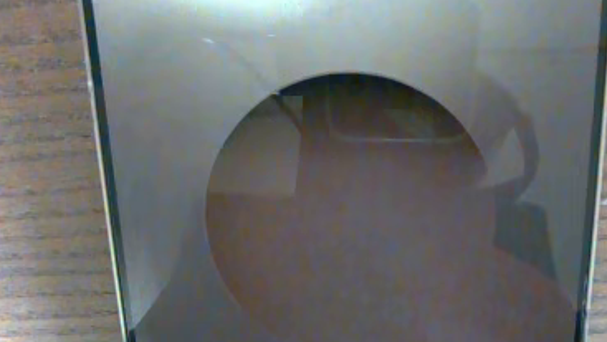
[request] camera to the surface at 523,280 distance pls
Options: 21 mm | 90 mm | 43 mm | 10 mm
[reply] 90 mm
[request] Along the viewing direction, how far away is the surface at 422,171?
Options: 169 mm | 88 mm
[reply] 88 mm
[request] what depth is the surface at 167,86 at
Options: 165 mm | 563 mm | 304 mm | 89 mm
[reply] 89 mm
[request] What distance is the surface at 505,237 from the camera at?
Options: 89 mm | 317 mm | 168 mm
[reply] 89 mm
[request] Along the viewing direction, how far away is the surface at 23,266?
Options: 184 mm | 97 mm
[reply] 97 mm
